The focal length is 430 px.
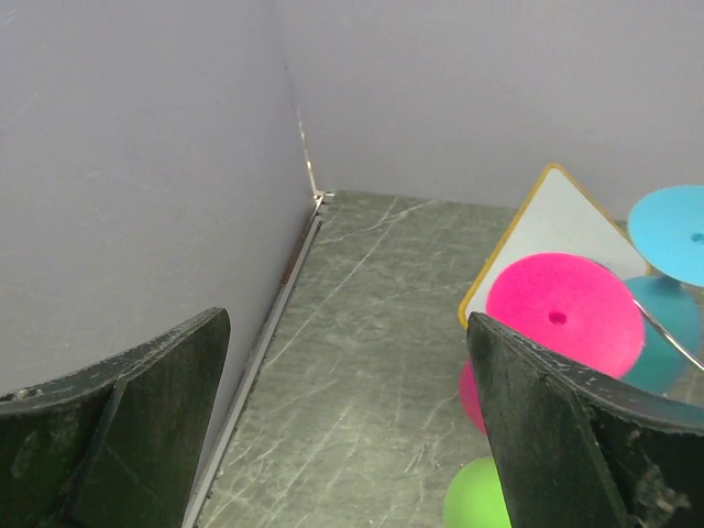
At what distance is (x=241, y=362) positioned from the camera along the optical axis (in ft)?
1.926

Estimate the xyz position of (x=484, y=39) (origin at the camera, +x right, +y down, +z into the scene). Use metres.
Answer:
(0.167, -0.284, 0.533)

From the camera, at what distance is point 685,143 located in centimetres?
57.1

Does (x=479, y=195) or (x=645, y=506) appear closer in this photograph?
(x=645, y=506)

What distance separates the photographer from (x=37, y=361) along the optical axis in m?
0.295

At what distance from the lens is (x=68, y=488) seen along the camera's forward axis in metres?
0.068

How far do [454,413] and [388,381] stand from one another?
90 millimetres

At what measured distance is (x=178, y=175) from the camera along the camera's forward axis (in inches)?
16.40

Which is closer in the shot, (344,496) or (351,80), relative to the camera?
(344,496)

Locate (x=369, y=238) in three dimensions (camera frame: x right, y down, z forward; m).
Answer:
(0.030, -0.048, 0.717)

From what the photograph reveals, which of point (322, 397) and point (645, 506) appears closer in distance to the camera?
point (645, 506)

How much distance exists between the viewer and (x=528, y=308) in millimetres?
225

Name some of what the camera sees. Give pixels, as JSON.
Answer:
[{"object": "lime-green glass bowl", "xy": [473, 501]}]

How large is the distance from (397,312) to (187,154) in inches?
13.78

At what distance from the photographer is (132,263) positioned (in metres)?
0.371

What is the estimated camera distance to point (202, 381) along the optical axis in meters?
0.125

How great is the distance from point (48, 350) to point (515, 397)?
0.323 m

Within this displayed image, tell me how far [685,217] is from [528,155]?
425mm
